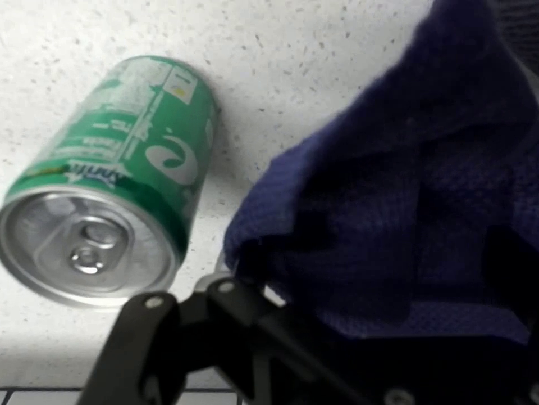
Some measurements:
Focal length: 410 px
What is the length of the green can at its widest or tallest, whichever is longer?
about 10.8cm
Planning a pinch grasp: is the green can narrower than the 10cm finger gap?
yes
Could you check which is nearer to the camera, the blue towel or the green can?
the green can
